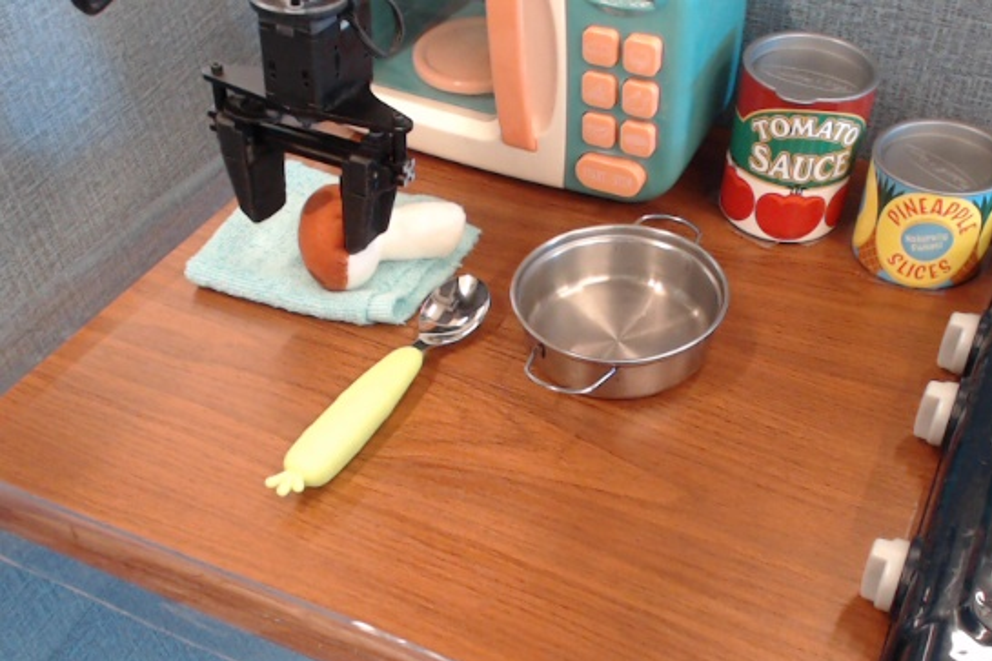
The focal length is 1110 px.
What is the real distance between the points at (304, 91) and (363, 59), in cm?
3.7
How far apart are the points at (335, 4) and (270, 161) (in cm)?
9.7
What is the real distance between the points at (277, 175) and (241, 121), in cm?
3.8
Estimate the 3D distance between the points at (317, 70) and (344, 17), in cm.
2.7
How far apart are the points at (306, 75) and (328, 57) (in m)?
0.01
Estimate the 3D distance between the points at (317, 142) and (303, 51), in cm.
4.4
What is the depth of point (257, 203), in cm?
52.5
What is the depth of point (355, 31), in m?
0.48
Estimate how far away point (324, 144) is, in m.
0.49
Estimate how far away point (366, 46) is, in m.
0.49
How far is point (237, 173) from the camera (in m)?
0.51
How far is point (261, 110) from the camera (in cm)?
51.1
